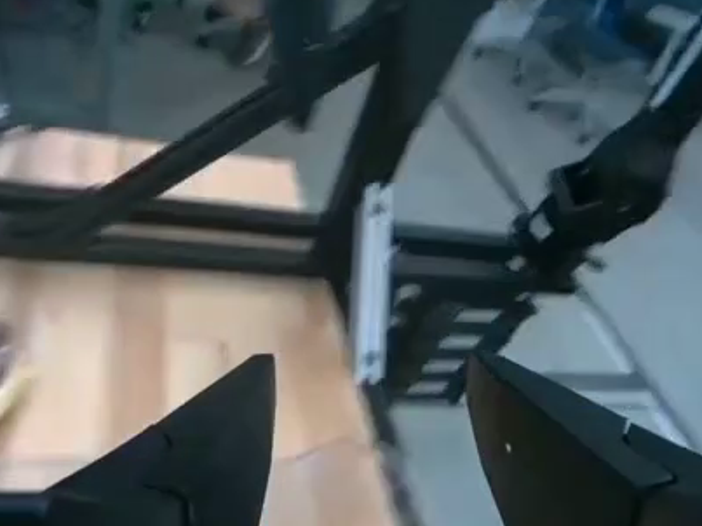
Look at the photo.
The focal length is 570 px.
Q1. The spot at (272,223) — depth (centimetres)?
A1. I'd estimate 51.0 centimetres.

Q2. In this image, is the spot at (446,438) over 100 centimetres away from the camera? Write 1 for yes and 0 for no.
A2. 1

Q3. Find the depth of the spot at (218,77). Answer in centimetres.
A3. It's 248.9 centimetres away.

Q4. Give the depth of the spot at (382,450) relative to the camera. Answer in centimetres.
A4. Its depth is about 39.8 centimetres.

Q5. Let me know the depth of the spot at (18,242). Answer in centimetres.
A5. The depth is 40.7 centimetres.

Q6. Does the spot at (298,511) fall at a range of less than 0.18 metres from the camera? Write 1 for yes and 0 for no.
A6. 0

